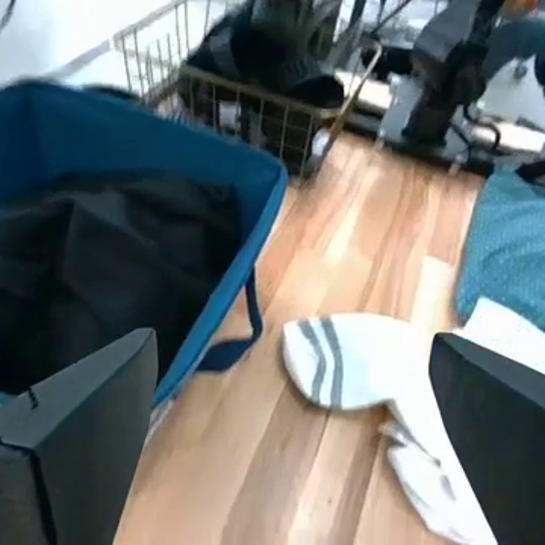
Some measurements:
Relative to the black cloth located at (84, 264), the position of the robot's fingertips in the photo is lower.
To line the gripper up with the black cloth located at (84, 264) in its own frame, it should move 138 millimeters to the left and 63 millimeters down.
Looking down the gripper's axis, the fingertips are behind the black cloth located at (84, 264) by 257 millimeters.
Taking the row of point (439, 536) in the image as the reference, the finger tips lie above it.
